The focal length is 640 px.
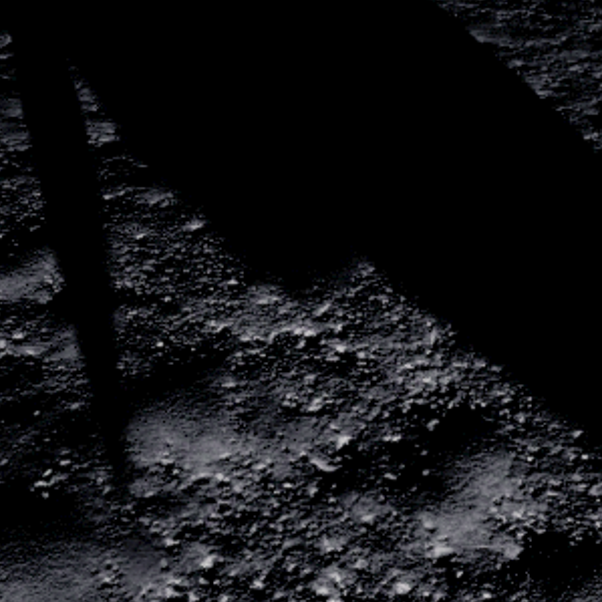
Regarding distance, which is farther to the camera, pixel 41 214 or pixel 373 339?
pixel 41 214

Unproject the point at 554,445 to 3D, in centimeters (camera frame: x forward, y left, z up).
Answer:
(522, -187, -105)

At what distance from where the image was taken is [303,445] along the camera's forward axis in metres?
5.02

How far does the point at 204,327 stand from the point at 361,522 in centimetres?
206

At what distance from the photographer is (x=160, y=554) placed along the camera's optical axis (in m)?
4.39

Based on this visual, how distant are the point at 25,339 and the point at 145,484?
1.74 m

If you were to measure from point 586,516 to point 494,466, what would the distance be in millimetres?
645

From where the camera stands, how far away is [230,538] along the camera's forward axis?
451 cm

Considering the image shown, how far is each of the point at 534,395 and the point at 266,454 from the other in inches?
87.8

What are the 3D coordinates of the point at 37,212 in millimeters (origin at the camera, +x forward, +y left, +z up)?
(6449, 2784, 939)

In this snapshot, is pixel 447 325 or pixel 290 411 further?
pixel 447 325

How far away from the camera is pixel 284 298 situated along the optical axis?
6003mm

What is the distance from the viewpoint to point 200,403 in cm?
518

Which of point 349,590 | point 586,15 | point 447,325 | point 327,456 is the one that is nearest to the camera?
point 349,590

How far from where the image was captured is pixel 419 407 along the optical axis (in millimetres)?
5342

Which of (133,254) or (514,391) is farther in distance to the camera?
(133,254)

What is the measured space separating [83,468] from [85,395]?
24.4 inches

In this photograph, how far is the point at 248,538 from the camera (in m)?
4.52

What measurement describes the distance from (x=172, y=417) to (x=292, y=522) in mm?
1203

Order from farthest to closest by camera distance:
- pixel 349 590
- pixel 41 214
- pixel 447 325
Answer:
pixel 41 214 → pixel 447 325 → pixel 349 590

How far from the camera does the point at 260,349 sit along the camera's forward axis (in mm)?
5591

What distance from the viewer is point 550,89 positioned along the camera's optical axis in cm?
904

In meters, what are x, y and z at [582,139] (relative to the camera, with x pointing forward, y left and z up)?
(8.19, -3.44, 2.04)
